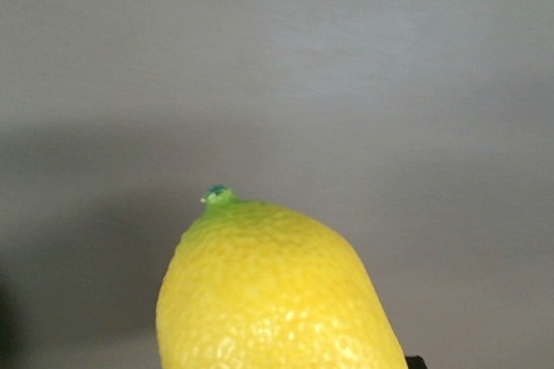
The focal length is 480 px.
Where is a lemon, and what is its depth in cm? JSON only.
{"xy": [285, 367], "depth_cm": 10.6}
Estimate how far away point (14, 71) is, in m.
0.24
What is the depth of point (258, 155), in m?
0.27
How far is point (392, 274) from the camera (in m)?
0.30
